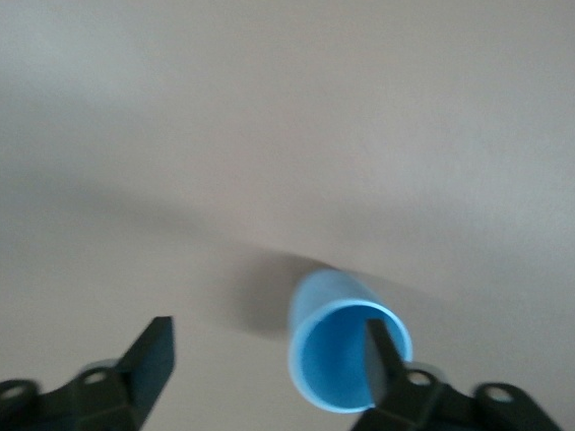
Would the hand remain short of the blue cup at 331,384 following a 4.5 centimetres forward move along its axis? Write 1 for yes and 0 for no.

1

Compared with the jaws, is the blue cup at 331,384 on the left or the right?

Right

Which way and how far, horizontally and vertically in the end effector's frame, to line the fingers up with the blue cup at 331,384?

3.7 centimetres right, then 7.7 centimetres down

